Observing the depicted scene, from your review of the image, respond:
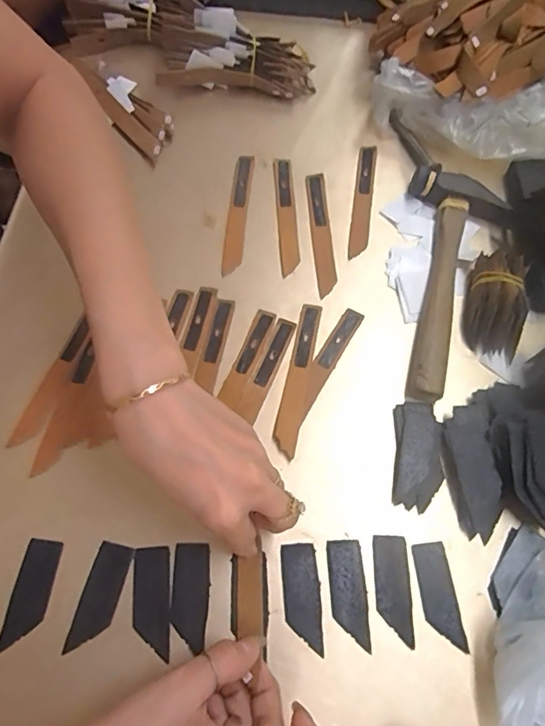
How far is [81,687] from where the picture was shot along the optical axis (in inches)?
11.60

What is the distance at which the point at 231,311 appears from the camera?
40.2 cm

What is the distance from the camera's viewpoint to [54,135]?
30.2 cm

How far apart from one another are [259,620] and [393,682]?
8.9 centimetres

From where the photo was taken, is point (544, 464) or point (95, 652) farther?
point (544, 464)

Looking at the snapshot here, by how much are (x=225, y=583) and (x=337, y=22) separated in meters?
0.570

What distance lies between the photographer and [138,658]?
0.304 m

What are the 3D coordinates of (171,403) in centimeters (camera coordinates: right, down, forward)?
(-5.5, 2.2, 27.2)

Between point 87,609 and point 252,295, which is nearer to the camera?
point 87,609

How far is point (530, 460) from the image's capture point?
0.344 meters

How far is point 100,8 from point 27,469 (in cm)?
44.7

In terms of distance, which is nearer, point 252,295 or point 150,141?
point 252,295

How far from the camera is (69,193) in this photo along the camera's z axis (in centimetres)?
29.4

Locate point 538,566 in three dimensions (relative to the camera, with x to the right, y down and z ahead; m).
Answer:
(0.174, 0.133, 0.327)

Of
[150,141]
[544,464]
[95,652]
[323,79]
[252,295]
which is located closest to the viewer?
[95,652]

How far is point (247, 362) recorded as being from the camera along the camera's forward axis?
388 mm

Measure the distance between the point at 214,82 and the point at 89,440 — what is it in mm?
357

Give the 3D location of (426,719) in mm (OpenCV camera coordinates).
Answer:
(92, 214, 300)

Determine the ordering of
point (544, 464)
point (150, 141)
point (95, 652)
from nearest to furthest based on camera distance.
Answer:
point (95, 652) → point (544, 464) → point (150, 141)

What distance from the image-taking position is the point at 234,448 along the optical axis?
0.900 feet

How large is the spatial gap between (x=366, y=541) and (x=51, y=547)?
0.209 m

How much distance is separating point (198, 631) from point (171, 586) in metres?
0.032

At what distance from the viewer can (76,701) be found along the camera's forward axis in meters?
0.291
